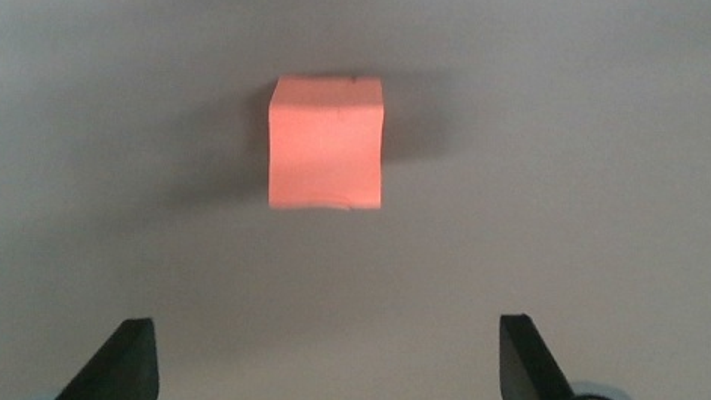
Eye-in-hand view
> In the direction the gripper is pointing, how far off is the orange block?
Options: 16 cm | 4 cm | 8 cm | 2 cm
16 cm
> Operator check: the orange block left or right of TCP?
Options: left | right
left
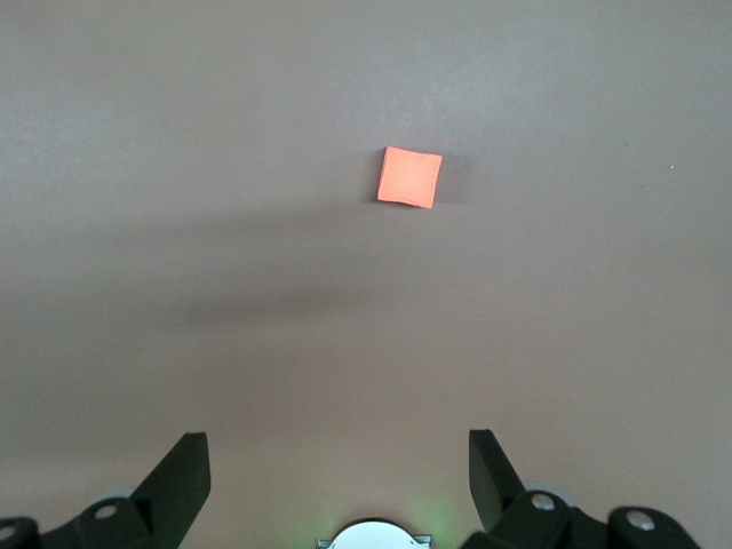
> In the direction the gripper is pointing, how far off is the orange block?
Options: 4 cm | 19 cm | 39 cm | 9 cm
39 cm
> Operator check: the orange block left or right of TCP?
Options: left | right
right
